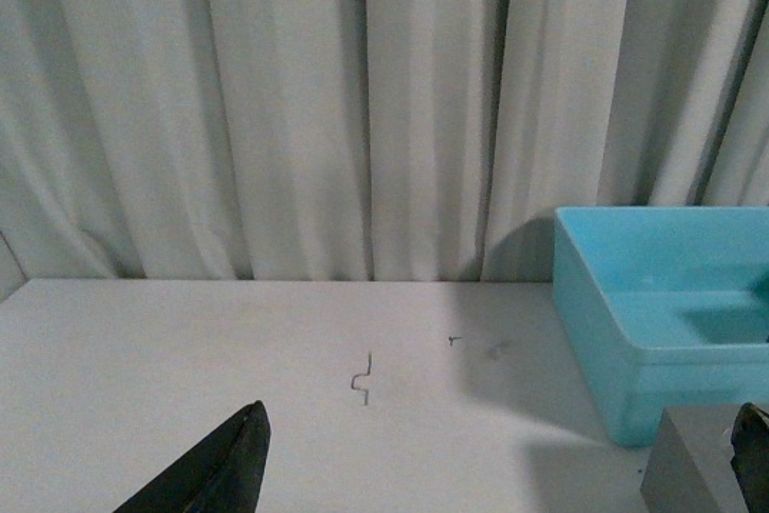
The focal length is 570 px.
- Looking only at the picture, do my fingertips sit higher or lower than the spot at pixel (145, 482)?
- Higher.
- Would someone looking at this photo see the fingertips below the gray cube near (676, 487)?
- No.
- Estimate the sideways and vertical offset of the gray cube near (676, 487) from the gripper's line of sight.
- 137 mm right; 208 mm down.
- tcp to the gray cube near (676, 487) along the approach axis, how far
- 161 mm.
